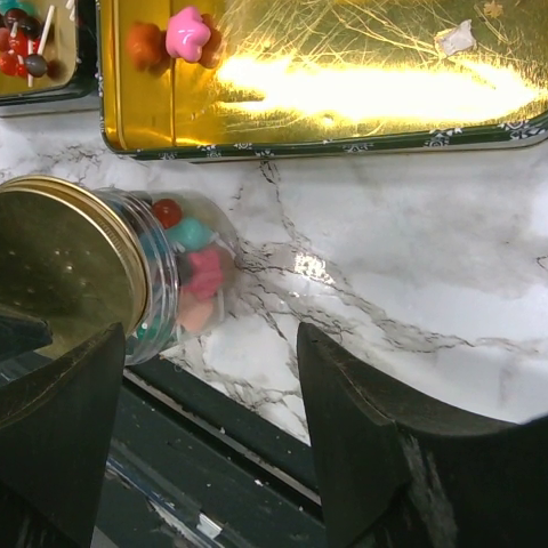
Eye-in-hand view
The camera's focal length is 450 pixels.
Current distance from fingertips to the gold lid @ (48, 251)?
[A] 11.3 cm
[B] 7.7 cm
B
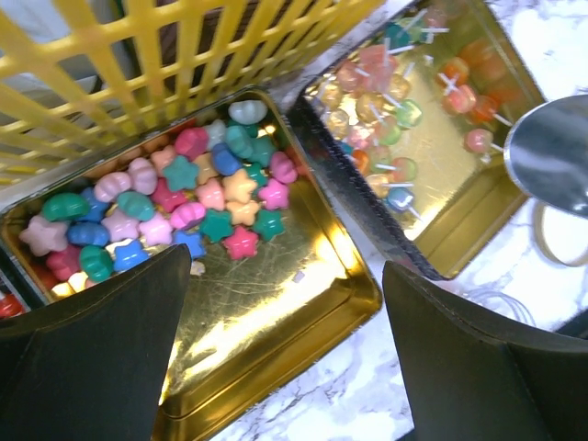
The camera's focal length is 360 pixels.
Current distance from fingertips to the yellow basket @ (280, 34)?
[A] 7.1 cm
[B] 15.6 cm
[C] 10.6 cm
C
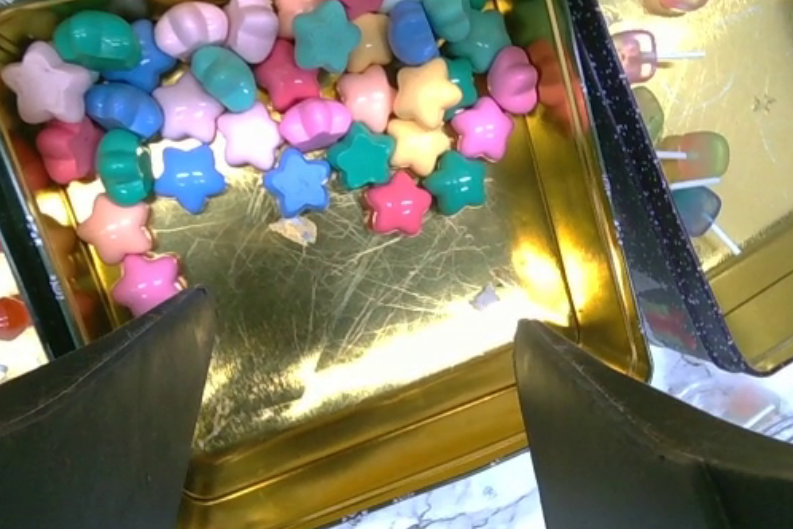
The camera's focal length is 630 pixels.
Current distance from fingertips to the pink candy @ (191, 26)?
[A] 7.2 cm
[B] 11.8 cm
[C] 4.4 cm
B
